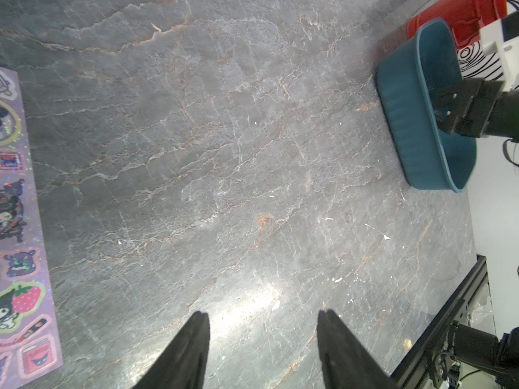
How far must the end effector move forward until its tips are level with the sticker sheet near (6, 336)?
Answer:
Approximately 1.3 centimeters.
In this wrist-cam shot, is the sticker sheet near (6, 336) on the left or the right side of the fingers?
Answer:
Left.
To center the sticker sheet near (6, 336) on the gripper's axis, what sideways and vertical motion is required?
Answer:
Left by 14.4 centimeters, then down by 3.3 centimeters.
